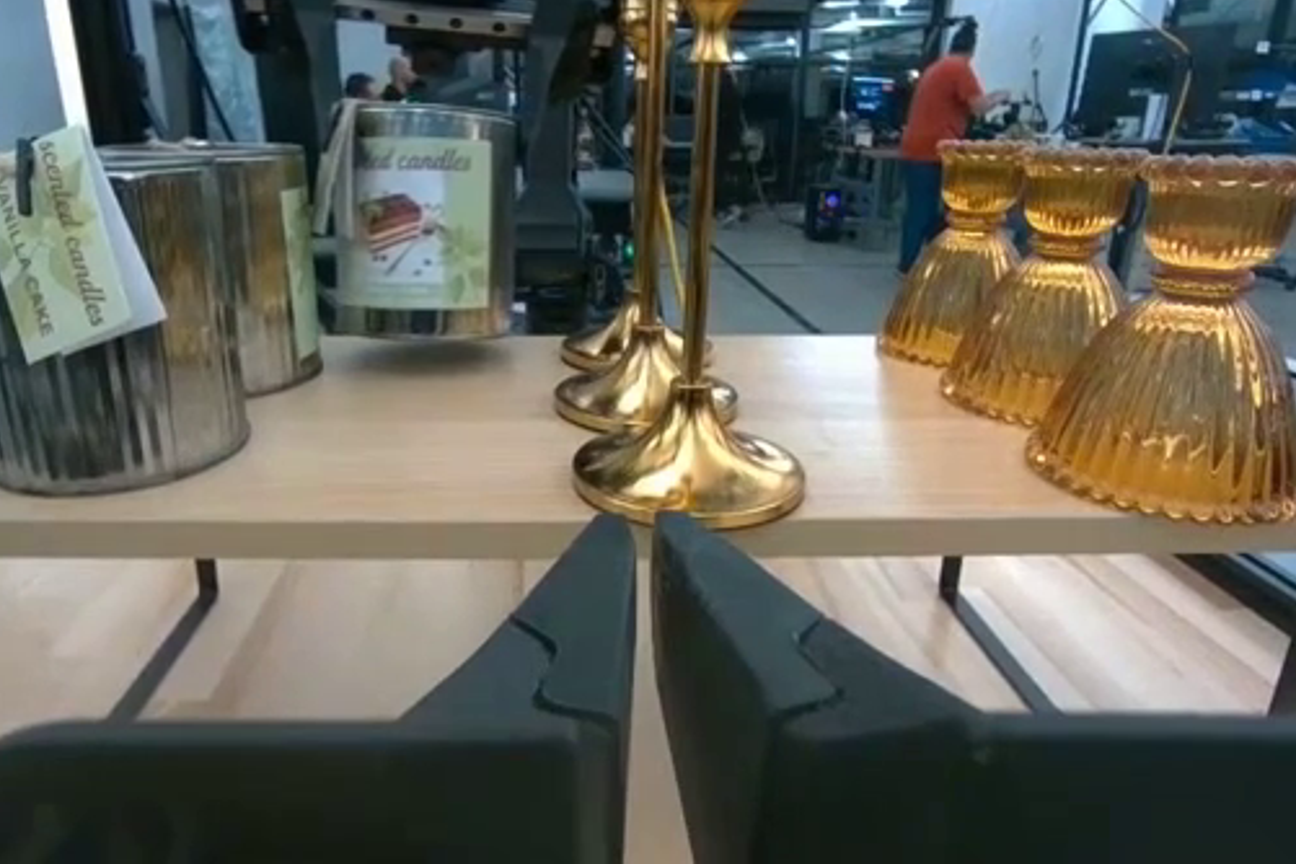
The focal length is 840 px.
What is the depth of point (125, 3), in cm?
69.2
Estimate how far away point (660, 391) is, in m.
0.29
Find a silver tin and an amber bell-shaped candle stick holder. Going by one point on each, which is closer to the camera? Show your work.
Silver tin: at (412, 122), depth ~ 31.4 cm
Amber bell-shaped candle stick holder: at (1167, 438), depth ~ 23.4 cm
Comparison: 23.4 < 31.4
Closer to the camera: amber bell-shaped candle stick holder
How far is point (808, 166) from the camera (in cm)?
557.2
